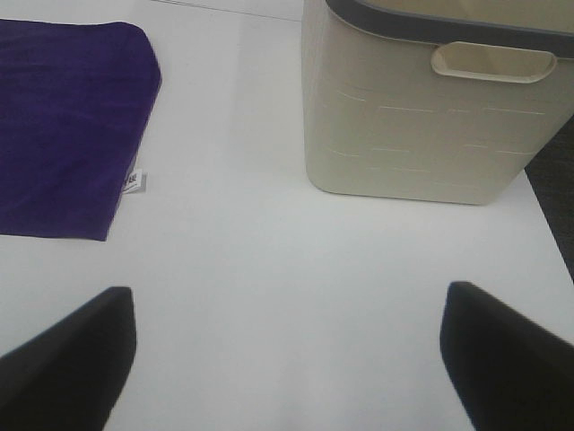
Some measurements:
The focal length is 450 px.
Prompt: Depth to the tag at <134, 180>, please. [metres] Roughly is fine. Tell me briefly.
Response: The camera is 0.45 m from the tag at <134, 180>.

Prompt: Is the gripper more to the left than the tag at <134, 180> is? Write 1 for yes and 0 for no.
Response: 0

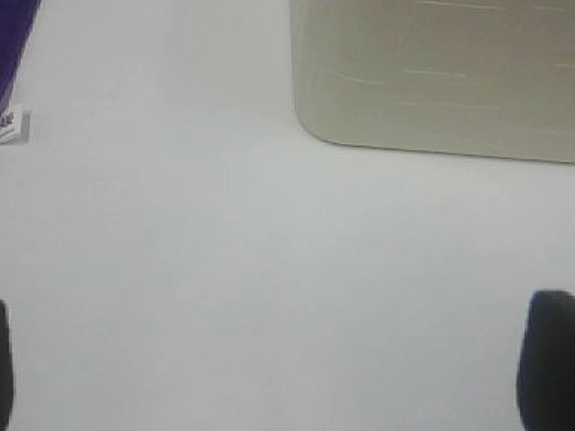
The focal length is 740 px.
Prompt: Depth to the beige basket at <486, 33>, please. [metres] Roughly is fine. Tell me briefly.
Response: The camera is 0.38 m from the beige basket at <486, 33>.

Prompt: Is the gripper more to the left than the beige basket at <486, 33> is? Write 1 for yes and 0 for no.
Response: 1

